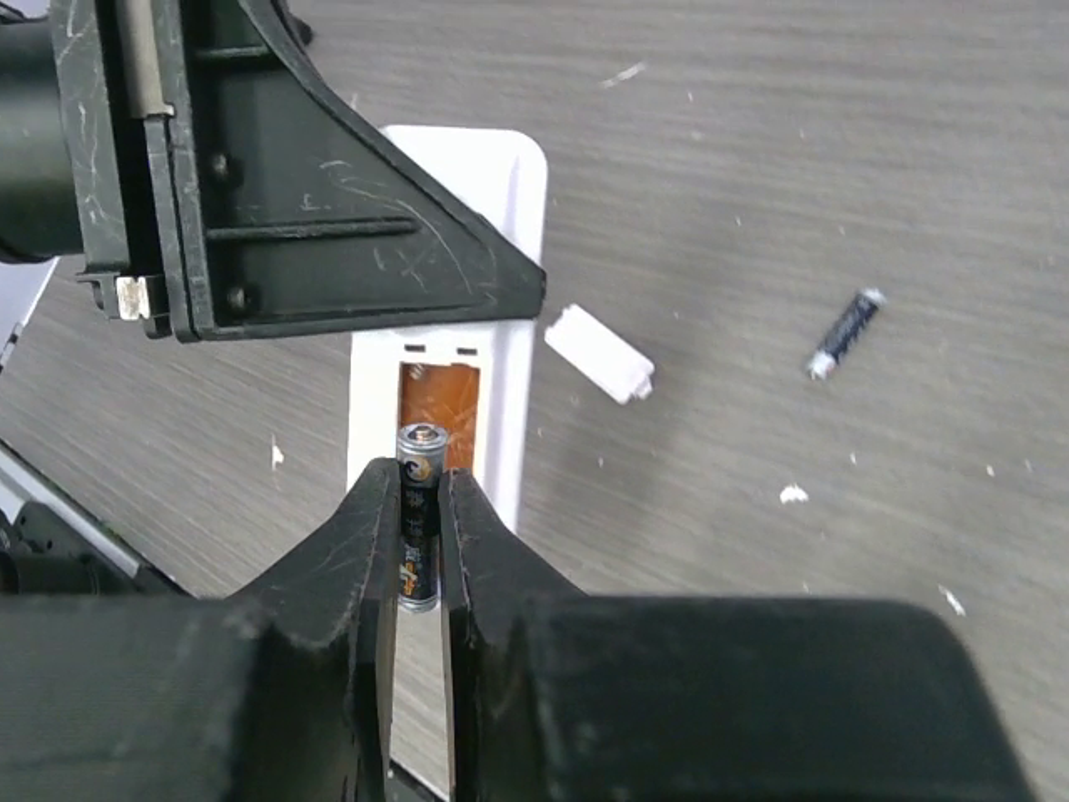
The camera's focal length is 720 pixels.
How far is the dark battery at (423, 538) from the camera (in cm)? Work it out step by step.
True size ≈ 3.9 cm
Edge pixels: (423, 423), (423, 610)
Size in the image = 610 − 423 = 187 px
Distance = focal length × true size / size in the image = 720 × 3.9 / 187 = 15.0 cm
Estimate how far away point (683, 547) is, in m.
0.31
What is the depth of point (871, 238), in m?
0.31
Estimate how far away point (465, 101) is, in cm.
44.2
